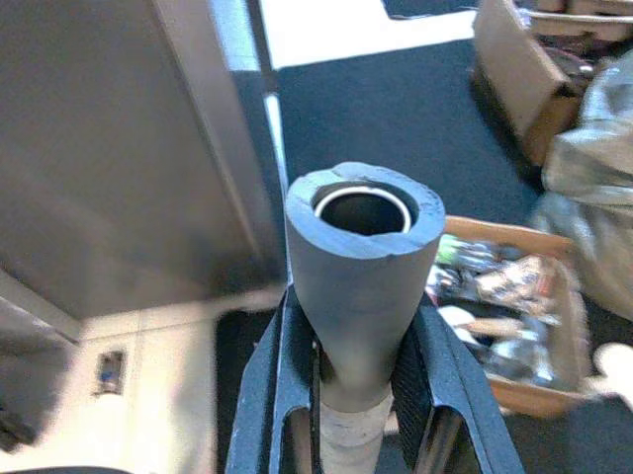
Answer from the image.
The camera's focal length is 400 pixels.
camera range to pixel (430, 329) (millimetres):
78
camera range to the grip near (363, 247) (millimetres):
61
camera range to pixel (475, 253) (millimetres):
852
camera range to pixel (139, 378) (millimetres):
924
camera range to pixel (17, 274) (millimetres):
836
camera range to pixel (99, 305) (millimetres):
998
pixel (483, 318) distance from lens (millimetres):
834
